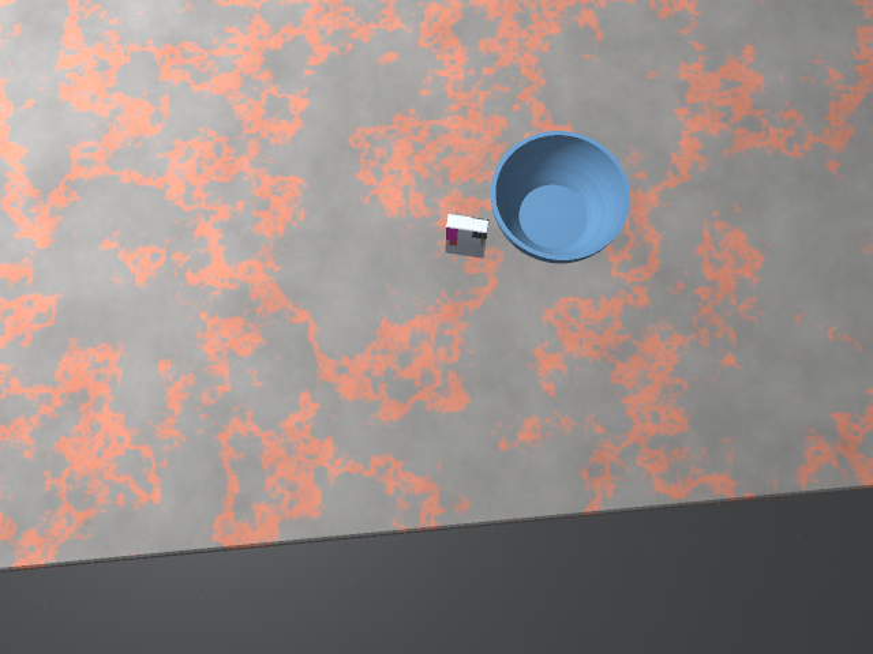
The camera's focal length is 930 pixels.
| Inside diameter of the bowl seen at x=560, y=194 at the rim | 103 millimetres |
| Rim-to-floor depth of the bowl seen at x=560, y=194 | 46 millimetres |
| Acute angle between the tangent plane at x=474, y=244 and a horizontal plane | 90° |
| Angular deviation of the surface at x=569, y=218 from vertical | 90° |
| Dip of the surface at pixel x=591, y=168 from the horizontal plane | 63° |
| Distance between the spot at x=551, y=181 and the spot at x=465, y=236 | 104 millimetres |
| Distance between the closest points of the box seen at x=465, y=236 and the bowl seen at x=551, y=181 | 7 millimetres |
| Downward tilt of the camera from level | 75° |
